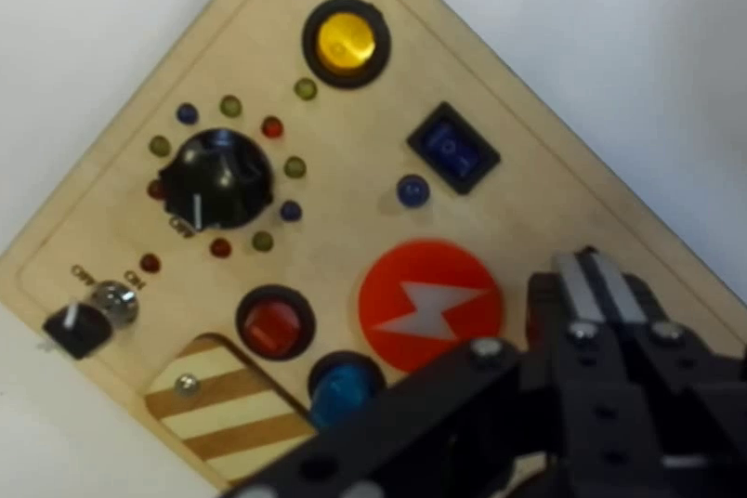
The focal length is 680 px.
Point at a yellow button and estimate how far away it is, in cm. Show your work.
Pixel: (346, 43)
Edges: (330, 72), (358, 16)
Span in pixels = sqrt((358 - 330)**2 + (72 - 16)**2) = 63 px
Real span ~ 1.5 cm
Distance from the camera = focal length * real span / span in pixels = 680 * 1.5 / 63 = 16.2 cm
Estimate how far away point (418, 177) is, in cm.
17.7
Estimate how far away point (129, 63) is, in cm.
20.7
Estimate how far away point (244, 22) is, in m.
0.17
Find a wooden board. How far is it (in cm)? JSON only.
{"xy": [552, 205], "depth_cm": 17.7}
